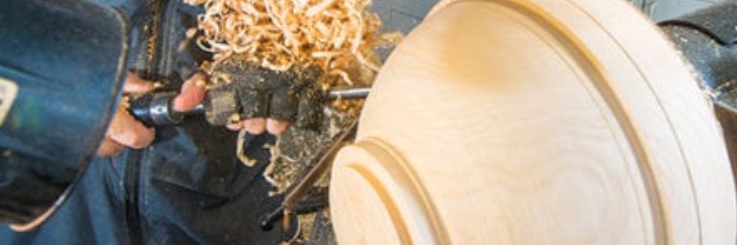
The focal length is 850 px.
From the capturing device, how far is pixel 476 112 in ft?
2.18

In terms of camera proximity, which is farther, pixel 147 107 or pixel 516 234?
pixel 147 107

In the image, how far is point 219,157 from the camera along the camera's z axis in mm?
1527

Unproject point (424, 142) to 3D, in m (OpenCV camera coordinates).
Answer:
(0.05, 0.02, 0.69)

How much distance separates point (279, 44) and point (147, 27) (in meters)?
0.30

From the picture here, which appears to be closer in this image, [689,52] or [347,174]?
[347,174]

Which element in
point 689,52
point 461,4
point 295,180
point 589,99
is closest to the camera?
point 589,99

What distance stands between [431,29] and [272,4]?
0.50 meters

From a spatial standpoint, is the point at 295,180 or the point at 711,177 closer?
the point at 711,177

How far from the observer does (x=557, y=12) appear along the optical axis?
2.24 ft

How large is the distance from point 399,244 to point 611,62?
22 centimetres

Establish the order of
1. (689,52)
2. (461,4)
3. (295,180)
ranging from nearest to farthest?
(461,4)
(689,52)
(295,180)

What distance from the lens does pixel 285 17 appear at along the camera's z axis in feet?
3.98

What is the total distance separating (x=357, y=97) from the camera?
112 centimetres

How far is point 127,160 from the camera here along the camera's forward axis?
143 cm

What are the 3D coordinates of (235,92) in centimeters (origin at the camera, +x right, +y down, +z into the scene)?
(-17, -4, 113)

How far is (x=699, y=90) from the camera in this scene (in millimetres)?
681

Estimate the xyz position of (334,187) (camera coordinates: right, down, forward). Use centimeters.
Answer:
(-3, 6, 77)

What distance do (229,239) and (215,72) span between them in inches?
20.3

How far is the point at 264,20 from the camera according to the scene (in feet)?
4.05

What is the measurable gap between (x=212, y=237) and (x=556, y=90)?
3.45 ft

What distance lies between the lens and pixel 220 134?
1.51 m

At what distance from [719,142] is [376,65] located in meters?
0.62
